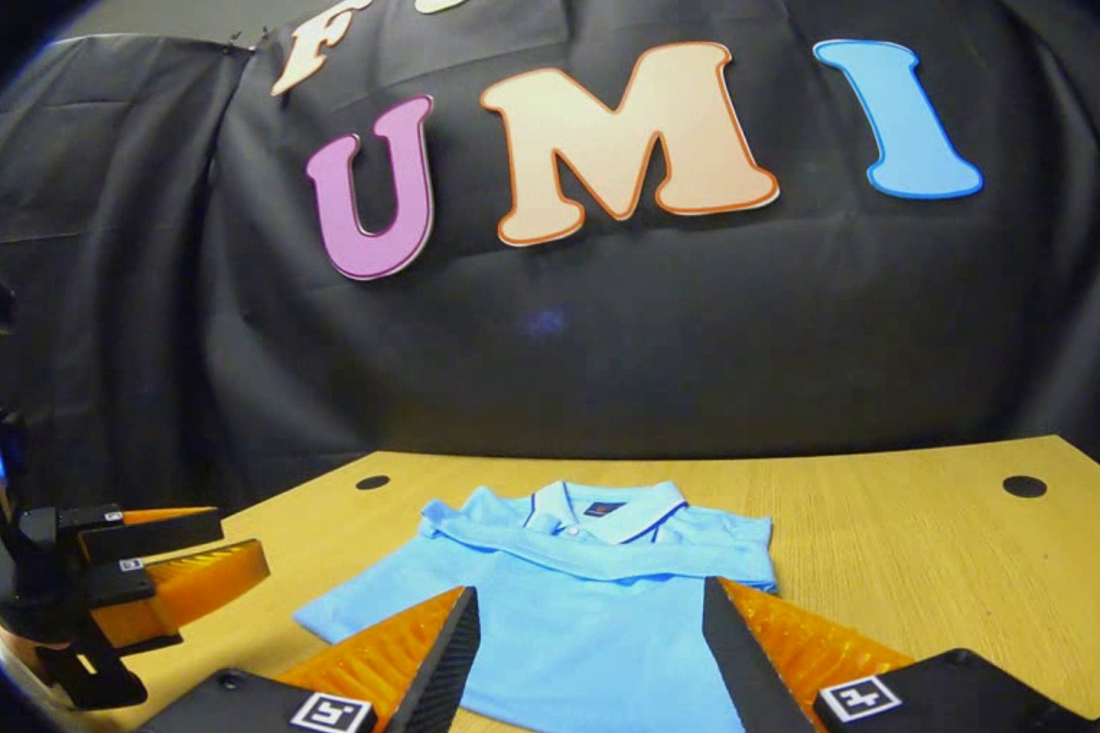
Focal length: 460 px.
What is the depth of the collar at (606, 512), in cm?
47.3
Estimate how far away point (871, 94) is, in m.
0.39
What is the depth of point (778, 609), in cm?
11.4
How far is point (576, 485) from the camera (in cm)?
53.6
